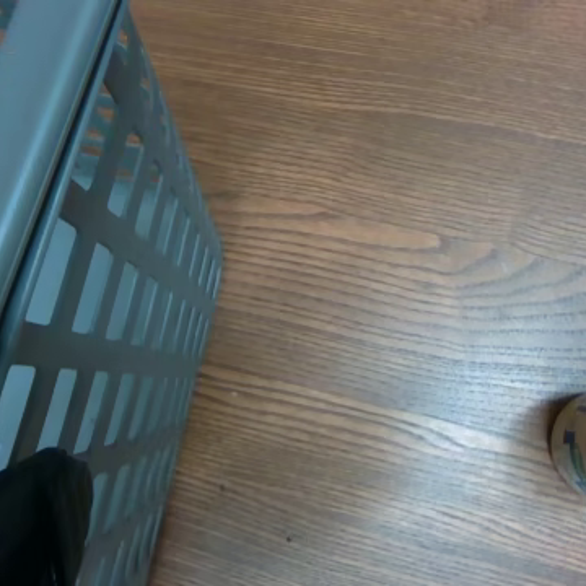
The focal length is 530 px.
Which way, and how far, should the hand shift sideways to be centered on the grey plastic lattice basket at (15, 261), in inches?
left: 2.0 inches
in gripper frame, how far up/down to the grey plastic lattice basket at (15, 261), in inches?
up: 1.6 inches
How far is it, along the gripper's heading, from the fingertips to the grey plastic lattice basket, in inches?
0.3 inches
